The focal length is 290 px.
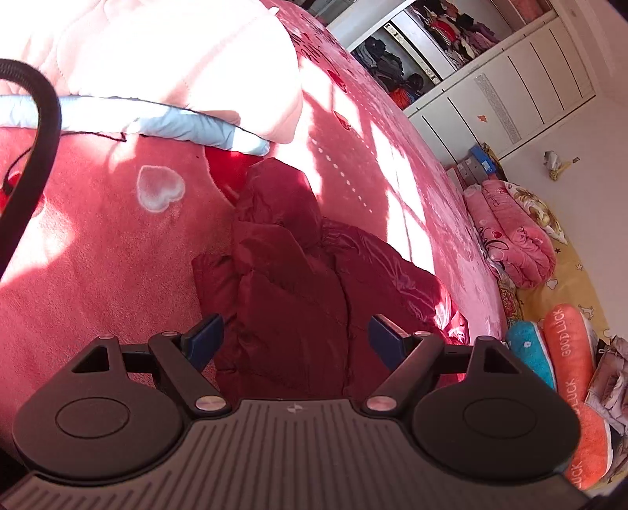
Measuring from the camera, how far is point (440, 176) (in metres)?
1.267

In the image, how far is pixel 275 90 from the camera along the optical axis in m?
0.250

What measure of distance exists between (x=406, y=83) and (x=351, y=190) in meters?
2.315

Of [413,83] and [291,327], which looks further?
[413,83]

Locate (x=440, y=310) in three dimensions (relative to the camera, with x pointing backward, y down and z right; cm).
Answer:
(-35.0, 8.3, 18.8)

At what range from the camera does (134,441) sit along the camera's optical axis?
0.043 metres

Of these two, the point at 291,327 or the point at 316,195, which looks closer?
the point at 291,327

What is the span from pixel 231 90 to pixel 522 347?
3.482 ft

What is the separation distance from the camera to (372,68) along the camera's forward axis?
2.034 metres

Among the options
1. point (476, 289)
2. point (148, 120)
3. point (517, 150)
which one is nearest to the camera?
point (148, 120)

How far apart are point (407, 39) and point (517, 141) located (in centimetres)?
131.0

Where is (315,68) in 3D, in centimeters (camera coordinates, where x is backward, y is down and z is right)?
(-62.1, -43.6, 4.0)

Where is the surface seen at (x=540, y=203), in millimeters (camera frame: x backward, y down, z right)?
(-1129, -231, 1261)

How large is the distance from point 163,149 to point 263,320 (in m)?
0.181

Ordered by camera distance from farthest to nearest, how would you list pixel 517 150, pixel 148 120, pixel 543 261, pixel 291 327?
pixel 517 150, pixel 543 261, pixel 148 120, pixel 291 327

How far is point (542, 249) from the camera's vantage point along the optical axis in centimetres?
107.4

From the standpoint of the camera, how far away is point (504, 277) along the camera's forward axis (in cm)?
116.8

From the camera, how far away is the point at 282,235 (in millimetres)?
194

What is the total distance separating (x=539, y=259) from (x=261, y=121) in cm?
150.2

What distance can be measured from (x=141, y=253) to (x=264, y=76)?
0.188m

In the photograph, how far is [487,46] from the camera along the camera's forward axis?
5.213ft

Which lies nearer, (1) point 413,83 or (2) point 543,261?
(2) point 543,261

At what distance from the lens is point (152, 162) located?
0.220 metres
